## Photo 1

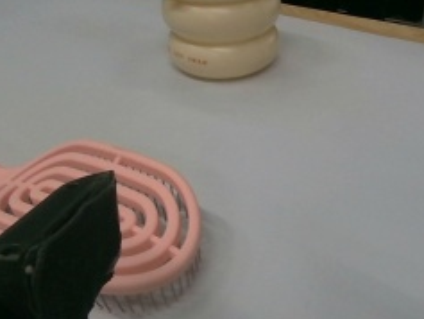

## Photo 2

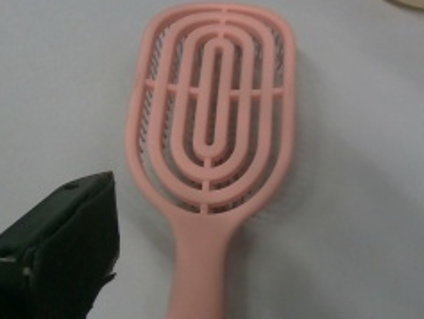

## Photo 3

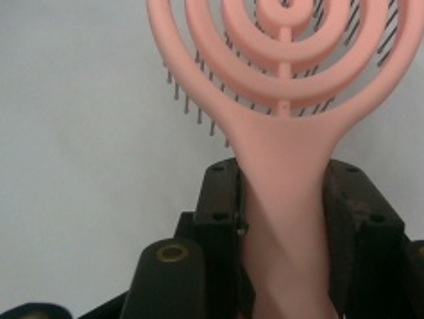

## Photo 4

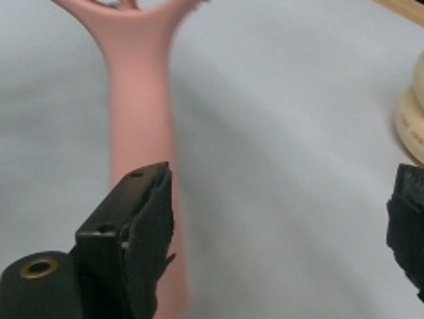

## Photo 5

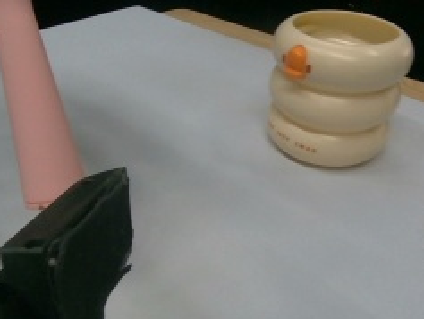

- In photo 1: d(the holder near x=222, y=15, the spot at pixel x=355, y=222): 19.1 centimetres
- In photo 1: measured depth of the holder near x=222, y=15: 30.7 centimetres
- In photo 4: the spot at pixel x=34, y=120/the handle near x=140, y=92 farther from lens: the spot at pixel x=34, y=120
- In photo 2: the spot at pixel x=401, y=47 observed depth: 21.6 centimetres
